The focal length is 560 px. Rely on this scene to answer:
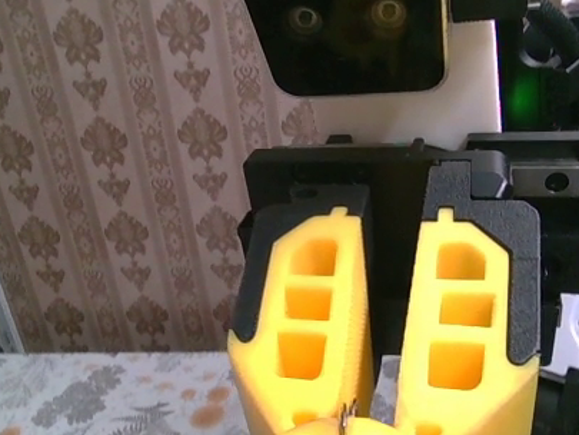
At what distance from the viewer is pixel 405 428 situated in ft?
0.318

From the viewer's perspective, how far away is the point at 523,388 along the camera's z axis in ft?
0.322

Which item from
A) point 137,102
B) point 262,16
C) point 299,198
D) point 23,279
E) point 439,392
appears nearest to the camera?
point 439,392

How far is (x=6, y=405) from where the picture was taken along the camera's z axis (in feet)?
2.400

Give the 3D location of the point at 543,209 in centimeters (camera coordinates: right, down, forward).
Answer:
(7.0, -0.2, 14.9)

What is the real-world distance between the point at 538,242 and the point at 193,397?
0.643 meters

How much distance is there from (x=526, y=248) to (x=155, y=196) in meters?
0.718

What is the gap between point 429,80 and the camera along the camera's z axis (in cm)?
13.2

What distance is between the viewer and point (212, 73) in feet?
2.344

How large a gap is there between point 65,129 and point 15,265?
24.8cm

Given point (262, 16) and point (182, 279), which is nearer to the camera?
point (262, 16)

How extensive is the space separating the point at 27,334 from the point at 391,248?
0.916 metres

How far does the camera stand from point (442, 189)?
0.436 feet

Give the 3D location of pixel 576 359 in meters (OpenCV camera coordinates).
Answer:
(0.218, 0.108, 0.401)

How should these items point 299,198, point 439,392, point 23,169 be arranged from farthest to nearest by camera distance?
1. point 23,169
2. point 299,198
3. point 439,392

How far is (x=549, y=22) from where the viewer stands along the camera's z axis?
239 millimetres

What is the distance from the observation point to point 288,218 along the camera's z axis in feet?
0.457

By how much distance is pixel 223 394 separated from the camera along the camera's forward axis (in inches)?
27.33

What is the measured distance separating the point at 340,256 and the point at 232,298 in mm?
717

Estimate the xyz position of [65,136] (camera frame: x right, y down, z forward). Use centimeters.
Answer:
(-30.5, -10.9, 78.6)

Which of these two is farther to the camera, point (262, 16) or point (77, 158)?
point (77, 158)

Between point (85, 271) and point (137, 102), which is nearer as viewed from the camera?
point (137, 102)

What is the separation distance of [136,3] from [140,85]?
9.8cm
